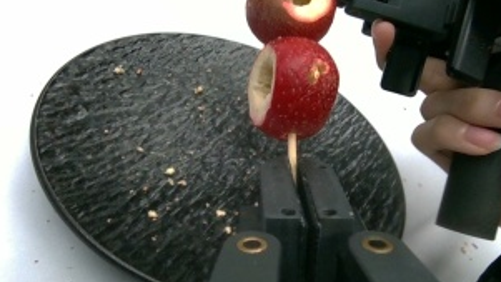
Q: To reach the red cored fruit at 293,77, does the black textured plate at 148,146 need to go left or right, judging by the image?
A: right
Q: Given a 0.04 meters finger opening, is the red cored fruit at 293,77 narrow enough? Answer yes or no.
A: yes
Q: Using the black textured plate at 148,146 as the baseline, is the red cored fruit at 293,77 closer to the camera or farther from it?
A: closer
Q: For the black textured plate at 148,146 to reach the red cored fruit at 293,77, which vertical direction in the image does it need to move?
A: up
